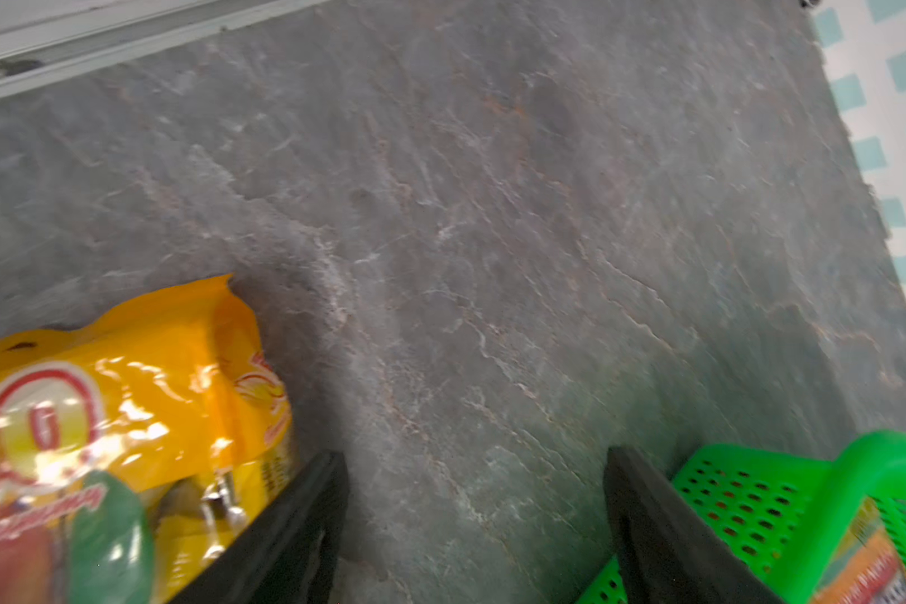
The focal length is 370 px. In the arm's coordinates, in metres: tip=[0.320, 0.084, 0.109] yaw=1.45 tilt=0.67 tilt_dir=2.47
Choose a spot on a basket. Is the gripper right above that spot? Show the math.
Basket: pixel (880, 474)
Going straight down, the gripper lands at: (395, 387)
Offset right in the picture ~ 0.191 m
Offset up in the picture ~ -0.032 m
Picture right, in the arm's axes = (cos(yaw), sin(yaw)) = (cos(1.45), sin(1.45)) = (0.121, 0.993)
Picture up, in the arm's axes = (-sin(yaw), cos(yaw)) = (-0.993, 0.121)
Move = offset right * picture right + offset up * picture up = 0.191 * (0.121, 0.993) + (-0.032) * (-0.993, 0.121) = (0.055, 0.186) m
Goal = tip + move = (0.320, 0.084) + (0.055, 0.186) = (0.375, 0.270) m
Length of the move = sqrt(0.055**2 + 0.186**2) = 0.194 m
Lined up (within 0.02 m)? 0.194 >= 0.02, so no
